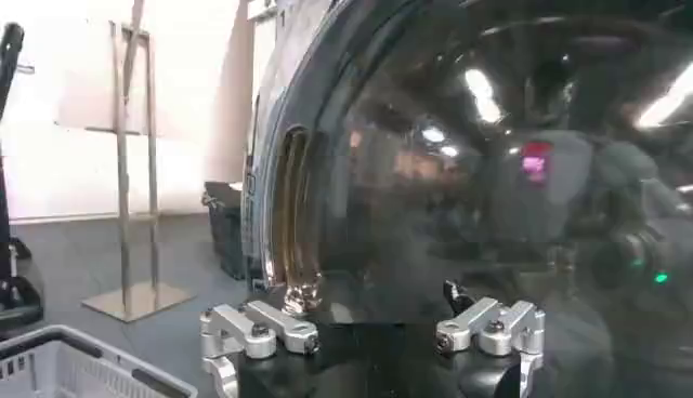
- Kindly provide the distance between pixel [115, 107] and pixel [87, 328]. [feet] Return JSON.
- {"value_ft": 2.6}
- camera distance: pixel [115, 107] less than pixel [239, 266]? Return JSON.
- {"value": true}
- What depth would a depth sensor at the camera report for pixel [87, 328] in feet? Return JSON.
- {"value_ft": 3.9}
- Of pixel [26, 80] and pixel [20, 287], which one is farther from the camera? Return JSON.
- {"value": "pixel [26, 80]"}
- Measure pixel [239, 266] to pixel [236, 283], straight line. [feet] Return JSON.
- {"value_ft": 0.3}
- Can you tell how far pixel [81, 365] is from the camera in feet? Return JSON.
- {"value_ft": 2.2}
